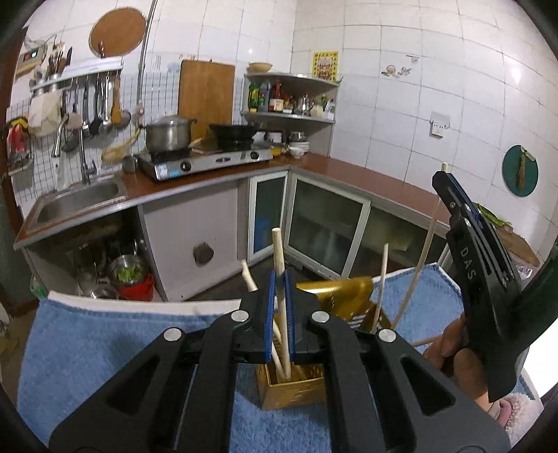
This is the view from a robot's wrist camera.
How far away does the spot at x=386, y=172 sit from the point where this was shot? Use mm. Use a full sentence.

From where the picture was taken, the spot at x=386, y=172 is about 1436 millimetres away.

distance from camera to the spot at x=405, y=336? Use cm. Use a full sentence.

The estimated depth of the spot at x=405, y=336 from the camera is 31 centimetres.

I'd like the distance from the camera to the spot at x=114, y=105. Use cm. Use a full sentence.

The z-distance from the camera to the spot at x=114, y=105 is 79 centimetres.

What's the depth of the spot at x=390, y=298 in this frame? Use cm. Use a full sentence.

In this image, the depth of the spot at x=390, y=298 is roughly 40 centimetres.

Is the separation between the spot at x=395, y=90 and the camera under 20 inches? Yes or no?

No

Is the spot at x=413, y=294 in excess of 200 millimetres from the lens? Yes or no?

Yes

